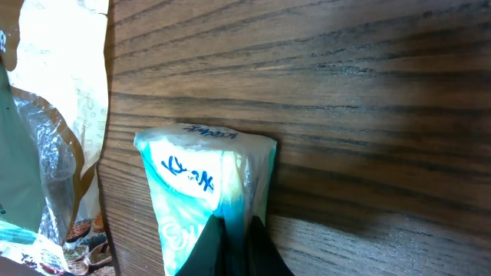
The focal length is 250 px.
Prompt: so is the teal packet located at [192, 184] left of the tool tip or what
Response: Yes.

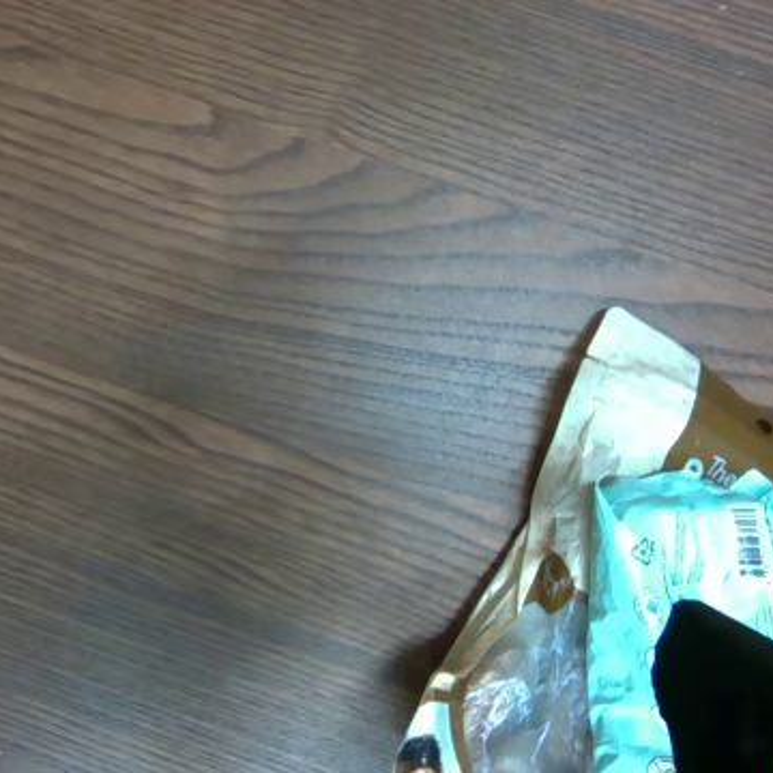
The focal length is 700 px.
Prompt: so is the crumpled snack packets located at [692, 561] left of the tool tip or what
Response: No.

